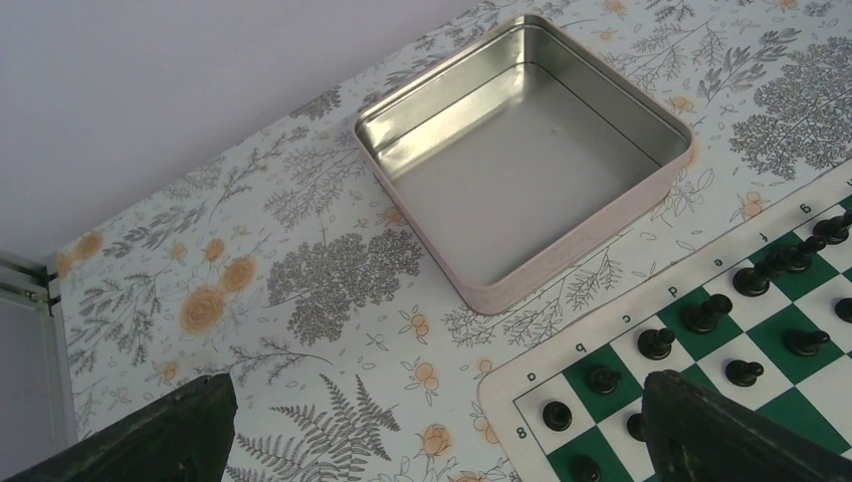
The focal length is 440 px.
[request] How far off is the pawn at (743, 372) from whoever took this picture?
[reply] About 253 millimetres from the camera.
[request] sideways move needed to align with the metal tin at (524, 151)?
[reply] Around 76 millimetres to the right.
[request] how far is the board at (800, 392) off the gripper centerline, left or right?
[reply] Roughly 216 millimetres to the right for the board.
[request] Compared with the jaws, is the pawn at (743, 372) on the left or the right?
[reply] I'm going with right.
[request] Find the distance between the metal tin and the camera.
[reply] 365 millimetres or so.
